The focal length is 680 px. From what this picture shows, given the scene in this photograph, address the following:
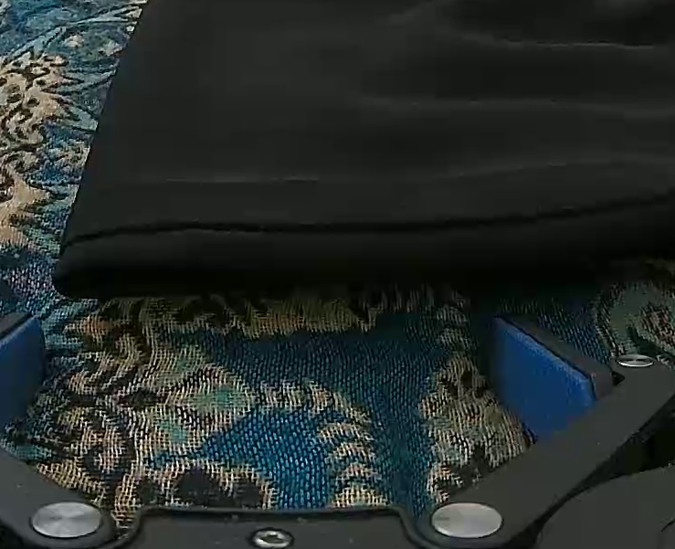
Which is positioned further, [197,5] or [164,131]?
[197,5]

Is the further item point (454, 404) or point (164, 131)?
point (164, 131)

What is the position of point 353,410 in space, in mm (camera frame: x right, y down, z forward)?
(4, 27, 135)

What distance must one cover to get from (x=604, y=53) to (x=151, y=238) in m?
0.17

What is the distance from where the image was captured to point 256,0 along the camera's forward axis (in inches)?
9.12

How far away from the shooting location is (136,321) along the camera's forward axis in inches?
5.86

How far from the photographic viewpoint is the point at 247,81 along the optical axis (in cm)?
19.0

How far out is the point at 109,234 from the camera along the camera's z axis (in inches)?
5.58

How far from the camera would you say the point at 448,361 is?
147 millimetres

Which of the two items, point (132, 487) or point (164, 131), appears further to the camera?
point (164, 131)

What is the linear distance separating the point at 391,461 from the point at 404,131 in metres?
0.09

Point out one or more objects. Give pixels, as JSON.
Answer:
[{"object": "black pants", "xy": [457, 92]}]

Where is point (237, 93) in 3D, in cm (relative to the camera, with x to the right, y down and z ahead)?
(-2.8, -5.0, 18.4)

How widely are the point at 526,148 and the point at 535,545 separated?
12.8 cm

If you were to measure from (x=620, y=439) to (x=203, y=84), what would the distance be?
152 millimetres

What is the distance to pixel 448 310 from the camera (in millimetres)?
157

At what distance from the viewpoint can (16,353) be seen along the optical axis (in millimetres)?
120

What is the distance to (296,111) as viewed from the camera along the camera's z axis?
179mm
